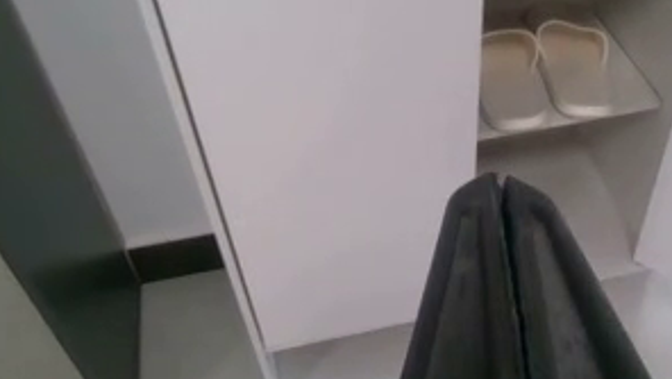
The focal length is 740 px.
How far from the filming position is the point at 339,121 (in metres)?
0.64

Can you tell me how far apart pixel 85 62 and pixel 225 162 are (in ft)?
1.04

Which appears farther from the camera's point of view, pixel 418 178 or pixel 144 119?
pixel 144 119

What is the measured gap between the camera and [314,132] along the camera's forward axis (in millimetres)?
647

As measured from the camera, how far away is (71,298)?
82.7cm

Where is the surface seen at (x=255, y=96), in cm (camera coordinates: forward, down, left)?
(61.3, -7.3, 6.2)

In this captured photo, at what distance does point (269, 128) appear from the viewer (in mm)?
637

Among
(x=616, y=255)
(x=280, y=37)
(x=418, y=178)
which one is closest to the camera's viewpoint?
(x=280, y=37)

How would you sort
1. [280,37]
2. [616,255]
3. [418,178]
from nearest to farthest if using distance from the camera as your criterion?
1. [280,37]
2. [418,178]
3. [616,255]

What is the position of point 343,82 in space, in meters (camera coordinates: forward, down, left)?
(0.616, -0.085, -0.007)

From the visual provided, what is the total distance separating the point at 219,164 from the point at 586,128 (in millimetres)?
558

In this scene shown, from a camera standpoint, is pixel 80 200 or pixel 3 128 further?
pixel 80 200

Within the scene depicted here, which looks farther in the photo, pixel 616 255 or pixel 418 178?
pixel 616 255

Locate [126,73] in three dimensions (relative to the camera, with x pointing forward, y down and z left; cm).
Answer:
(90.1, -13.0, 23.6)

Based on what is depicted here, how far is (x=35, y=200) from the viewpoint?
2.568ft

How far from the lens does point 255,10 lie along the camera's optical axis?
561 mm

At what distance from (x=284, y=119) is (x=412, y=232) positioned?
19.3cm

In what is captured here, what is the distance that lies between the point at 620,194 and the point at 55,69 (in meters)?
0.68

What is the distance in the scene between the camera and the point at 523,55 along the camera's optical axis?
2.722 ft

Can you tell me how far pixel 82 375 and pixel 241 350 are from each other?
24.7 cm

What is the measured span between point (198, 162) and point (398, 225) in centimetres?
20.5

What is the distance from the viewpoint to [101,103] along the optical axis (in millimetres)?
924

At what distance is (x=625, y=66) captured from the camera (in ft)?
2.67
